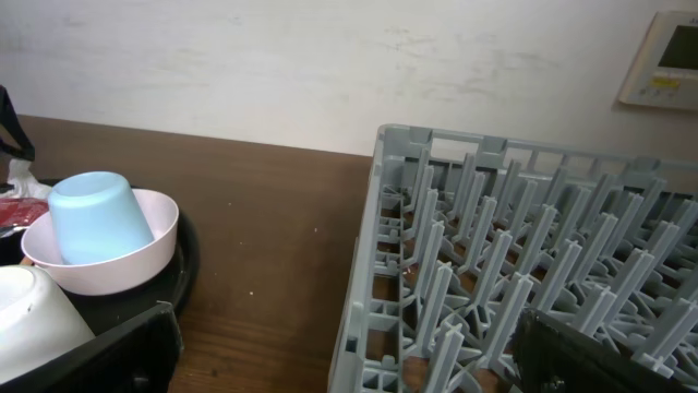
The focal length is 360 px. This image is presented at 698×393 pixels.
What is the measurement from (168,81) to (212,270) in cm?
40.5

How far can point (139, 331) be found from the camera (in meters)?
0.08

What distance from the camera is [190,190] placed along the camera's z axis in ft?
1.57

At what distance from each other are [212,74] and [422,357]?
1.753 feet

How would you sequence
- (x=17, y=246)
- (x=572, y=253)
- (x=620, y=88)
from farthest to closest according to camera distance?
(x=620, y=88)
(x=17, y=246)
(x=572, y=253)

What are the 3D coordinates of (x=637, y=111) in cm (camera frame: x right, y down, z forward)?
(43.8, -12.5, 52.5)

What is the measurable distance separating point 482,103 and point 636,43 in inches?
8.21

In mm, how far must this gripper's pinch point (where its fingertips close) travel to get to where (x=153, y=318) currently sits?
47

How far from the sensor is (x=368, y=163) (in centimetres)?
60.2

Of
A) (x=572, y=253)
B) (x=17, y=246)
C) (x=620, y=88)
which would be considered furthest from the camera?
(x=620, y=88)

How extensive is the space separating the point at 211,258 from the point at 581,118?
566mm

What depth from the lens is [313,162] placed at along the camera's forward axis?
1.934ft

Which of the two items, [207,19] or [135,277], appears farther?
[207,19]

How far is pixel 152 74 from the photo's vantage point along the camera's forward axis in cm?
59.9

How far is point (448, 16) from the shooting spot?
0.50 m

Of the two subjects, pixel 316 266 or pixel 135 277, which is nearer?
pixel 135 277

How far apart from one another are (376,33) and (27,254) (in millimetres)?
483

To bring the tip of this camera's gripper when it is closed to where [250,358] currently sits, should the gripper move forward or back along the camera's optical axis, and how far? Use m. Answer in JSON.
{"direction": "forward", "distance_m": 0.175}

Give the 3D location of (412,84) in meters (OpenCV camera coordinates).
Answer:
(0.105, -0.173, 0.554)

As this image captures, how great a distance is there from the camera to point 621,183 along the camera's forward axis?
409mm

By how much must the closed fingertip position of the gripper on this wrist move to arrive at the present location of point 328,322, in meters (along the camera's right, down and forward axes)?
(-0.015, 0.075, 0.211)

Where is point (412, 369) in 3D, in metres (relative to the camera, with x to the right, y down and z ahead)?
(0.048, 0.126, 0.255)

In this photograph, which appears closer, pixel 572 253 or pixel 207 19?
pixel 572 253

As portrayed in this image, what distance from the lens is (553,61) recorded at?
0.51 meters

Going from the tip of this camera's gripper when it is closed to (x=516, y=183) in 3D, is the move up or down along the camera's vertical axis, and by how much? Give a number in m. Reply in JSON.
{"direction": "up", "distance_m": 0.049}

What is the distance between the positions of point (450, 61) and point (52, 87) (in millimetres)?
696

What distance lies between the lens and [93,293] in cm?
28.6
